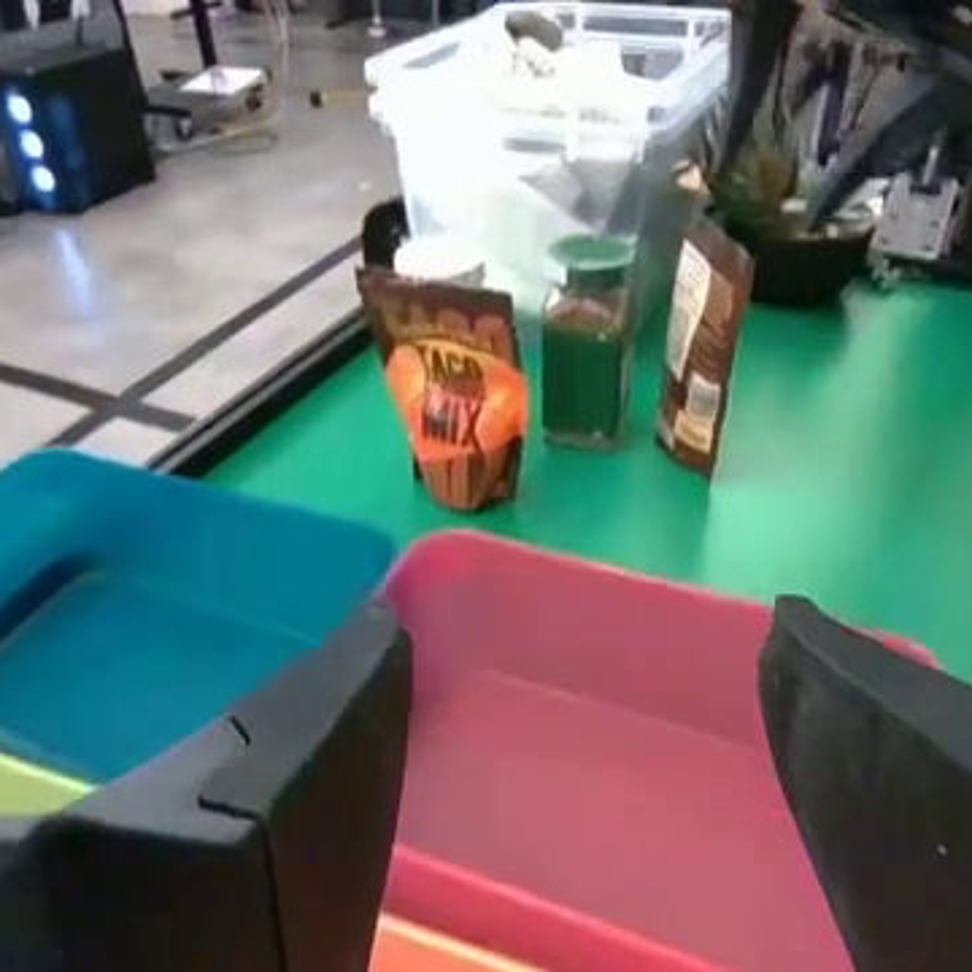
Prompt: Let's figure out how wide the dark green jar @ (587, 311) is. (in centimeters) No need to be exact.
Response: Close to 5 cm.

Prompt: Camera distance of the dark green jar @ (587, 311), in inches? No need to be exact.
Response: Somewhere near 17 in.

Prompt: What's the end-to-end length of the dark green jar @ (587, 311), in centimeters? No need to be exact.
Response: 11 cm.

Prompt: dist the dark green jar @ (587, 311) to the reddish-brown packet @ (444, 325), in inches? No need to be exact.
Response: Looks like 3 in.

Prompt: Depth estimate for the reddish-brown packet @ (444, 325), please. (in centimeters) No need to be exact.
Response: I'd estimate 40 cm.

